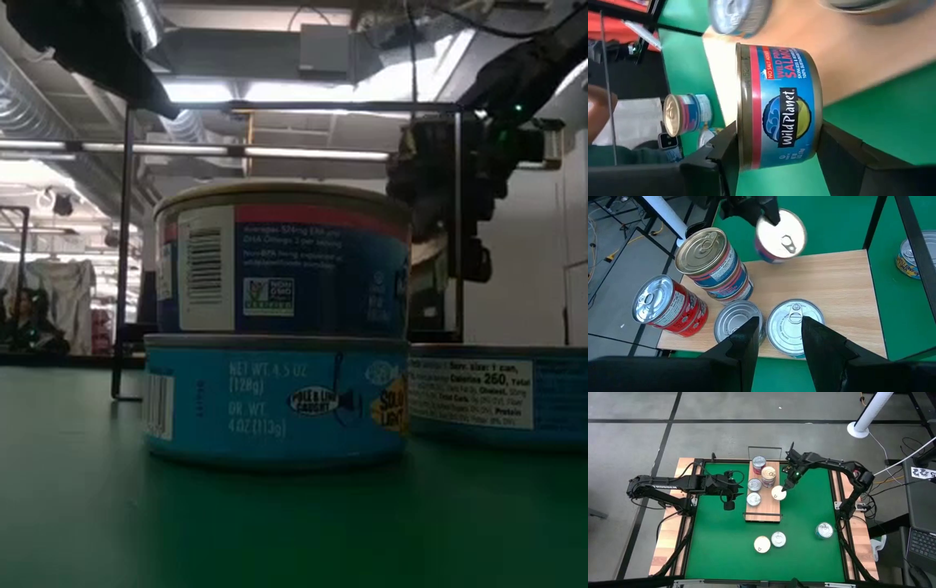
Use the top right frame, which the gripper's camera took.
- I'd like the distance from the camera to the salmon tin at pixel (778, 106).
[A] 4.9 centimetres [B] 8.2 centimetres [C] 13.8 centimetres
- [B]
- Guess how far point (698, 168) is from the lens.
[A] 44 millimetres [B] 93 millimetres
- [A]
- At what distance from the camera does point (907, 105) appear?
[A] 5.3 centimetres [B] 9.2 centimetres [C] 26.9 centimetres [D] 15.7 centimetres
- [D]
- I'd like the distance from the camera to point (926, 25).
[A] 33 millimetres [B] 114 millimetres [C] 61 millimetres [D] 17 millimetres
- [B]
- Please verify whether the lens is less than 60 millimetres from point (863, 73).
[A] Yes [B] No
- [B]
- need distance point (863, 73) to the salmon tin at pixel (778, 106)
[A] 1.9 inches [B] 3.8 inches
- [B]
